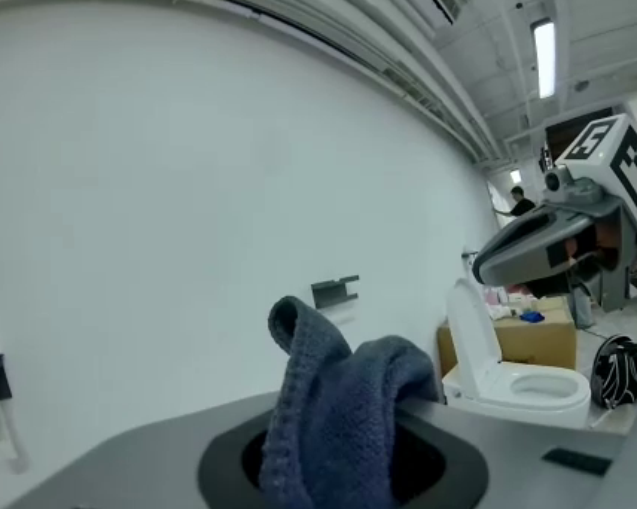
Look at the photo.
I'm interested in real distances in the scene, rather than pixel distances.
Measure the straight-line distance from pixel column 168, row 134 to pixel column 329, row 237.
69.1 cm

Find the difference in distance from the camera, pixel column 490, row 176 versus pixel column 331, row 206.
309.4 cm

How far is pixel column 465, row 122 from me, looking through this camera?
215.1 cm

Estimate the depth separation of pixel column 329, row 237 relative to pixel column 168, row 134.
30.5 cm

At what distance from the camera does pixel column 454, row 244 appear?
181.3 cm

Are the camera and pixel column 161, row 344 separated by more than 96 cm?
no

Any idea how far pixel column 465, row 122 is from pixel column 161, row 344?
321.5 cm

